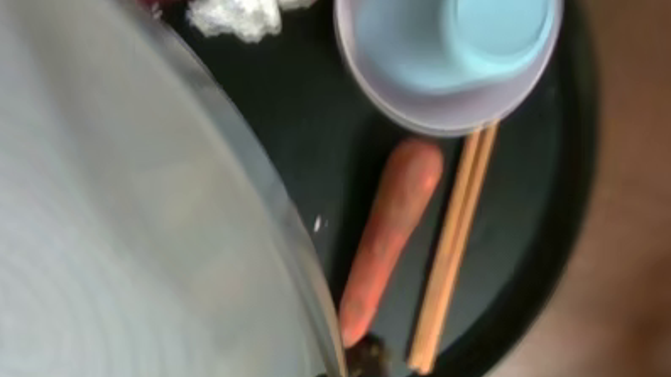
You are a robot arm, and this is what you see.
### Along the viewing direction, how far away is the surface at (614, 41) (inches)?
Approx. 14.0 inches.

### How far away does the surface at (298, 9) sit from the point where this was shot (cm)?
Approx. 29.4 centimeters.

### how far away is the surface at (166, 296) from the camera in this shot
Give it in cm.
Approx. 12.1 centimeters.

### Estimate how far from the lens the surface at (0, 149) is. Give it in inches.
Approx. 4.8 inches.

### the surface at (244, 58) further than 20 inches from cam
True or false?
False.

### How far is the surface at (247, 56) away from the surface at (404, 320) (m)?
Approx. 0.184 meters.

